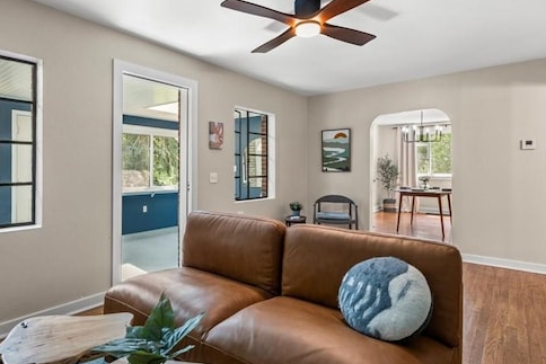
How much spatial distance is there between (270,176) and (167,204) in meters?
2.77

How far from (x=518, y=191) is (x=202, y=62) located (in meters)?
4.16

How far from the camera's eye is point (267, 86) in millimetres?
5030

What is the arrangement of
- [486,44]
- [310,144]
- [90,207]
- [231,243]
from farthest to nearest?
[310,144] > [486,44] > [90,207] > [231,243]

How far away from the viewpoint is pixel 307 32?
2552 millimetres

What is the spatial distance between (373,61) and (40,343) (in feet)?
13.6

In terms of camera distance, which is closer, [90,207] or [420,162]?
[90,207]

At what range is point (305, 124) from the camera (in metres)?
5.92

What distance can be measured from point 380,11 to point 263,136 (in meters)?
2.86

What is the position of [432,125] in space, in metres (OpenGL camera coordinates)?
(3.93, 1.42, -8.45)

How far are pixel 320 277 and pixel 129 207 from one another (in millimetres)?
5056

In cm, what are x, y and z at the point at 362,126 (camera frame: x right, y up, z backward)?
(143, 91, -540)

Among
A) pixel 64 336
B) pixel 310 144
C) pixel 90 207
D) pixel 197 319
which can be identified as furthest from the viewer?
pixel 310 144

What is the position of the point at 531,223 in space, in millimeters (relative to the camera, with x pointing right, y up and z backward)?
(3056, -486, -4184)

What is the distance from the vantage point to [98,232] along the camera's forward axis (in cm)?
289

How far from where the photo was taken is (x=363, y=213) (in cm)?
544

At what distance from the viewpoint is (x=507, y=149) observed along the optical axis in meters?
4.30

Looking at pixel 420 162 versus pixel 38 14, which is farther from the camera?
pixel 420 162

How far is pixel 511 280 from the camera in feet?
12.7

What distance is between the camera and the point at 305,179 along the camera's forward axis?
5.93 metres

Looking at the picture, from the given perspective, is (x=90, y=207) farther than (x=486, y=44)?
No

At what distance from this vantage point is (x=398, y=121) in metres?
8.41

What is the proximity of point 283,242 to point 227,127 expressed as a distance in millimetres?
2454
